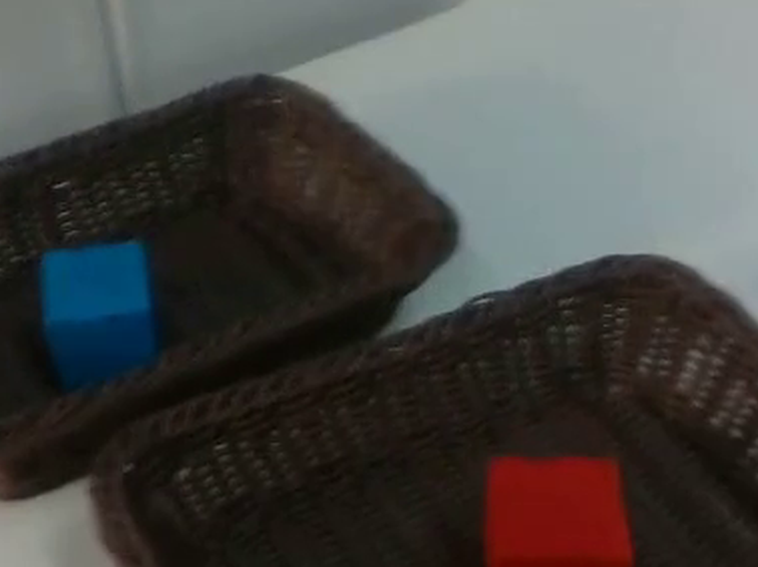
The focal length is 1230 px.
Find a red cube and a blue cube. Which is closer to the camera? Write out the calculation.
Red cube: at (556, 543), depth: about 45.9 cm
Blue cube: at (97, 305), depth: about 56.6 cm
Depths: 45.9 < 56.6
Closer: red cube
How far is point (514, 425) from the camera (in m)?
0.568
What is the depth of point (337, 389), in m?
0.536
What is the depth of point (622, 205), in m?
0.704
